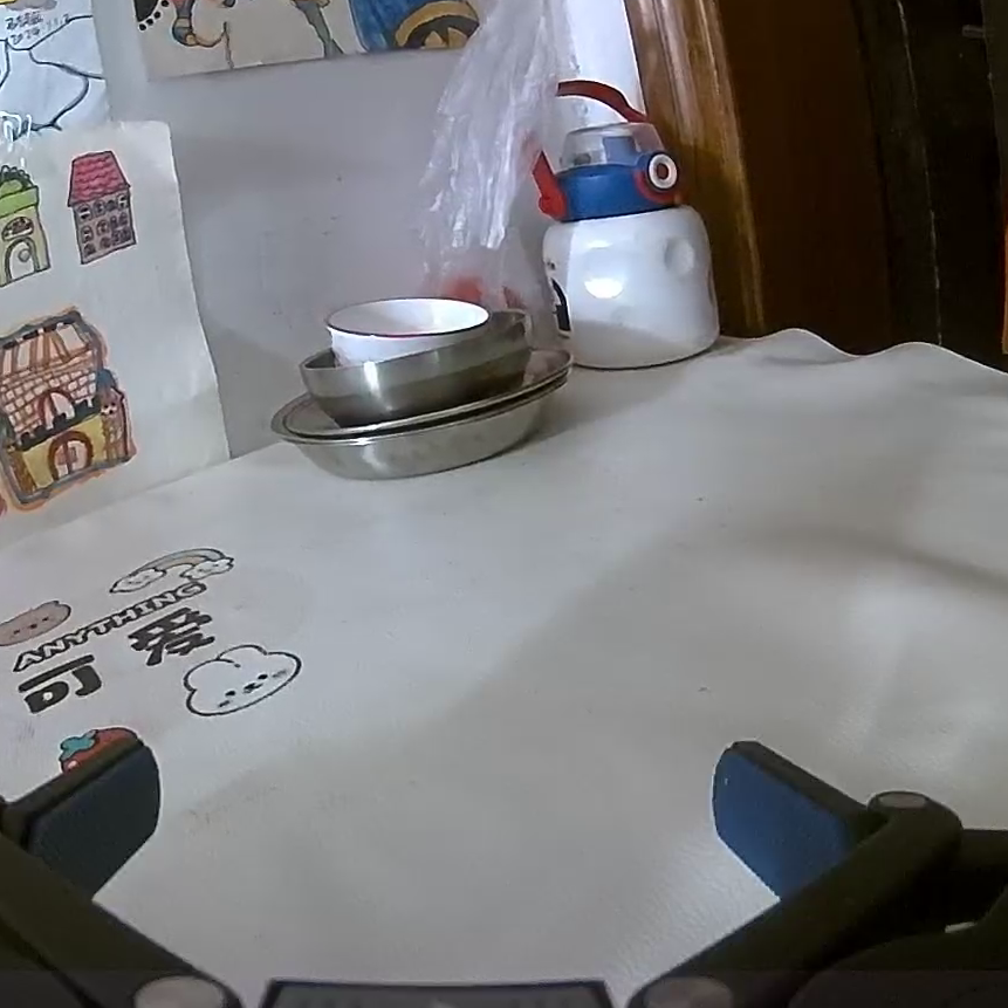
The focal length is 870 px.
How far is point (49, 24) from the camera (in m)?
0.402
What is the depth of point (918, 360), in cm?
44.1
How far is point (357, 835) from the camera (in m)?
0.203
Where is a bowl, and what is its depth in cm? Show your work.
Position in the image: (481, 361)
Edges: (312, 396), (529, 350)
Size in the image = √((529 − 312)² + (396 − 350)²) = 222 px
Physical size ≈ 11.4 cm
Distance = focal length × physical size ÷ size in the image = 870 × 11.4 ÷ 222 = 44.7 cm
